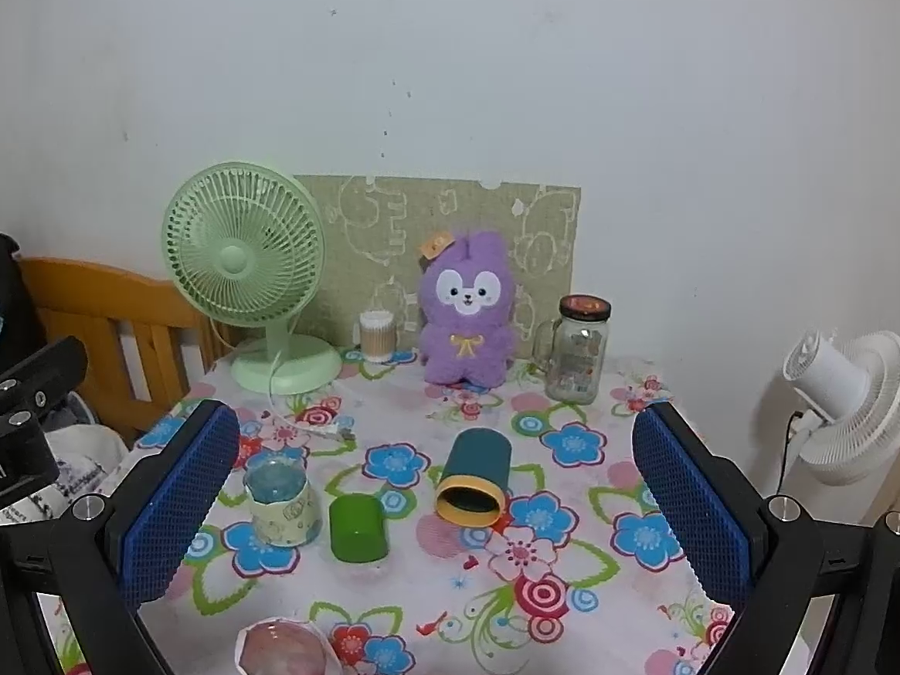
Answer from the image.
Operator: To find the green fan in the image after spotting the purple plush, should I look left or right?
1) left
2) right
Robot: 1)
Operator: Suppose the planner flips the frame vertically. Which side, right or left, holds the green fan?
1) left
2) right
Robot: 1)
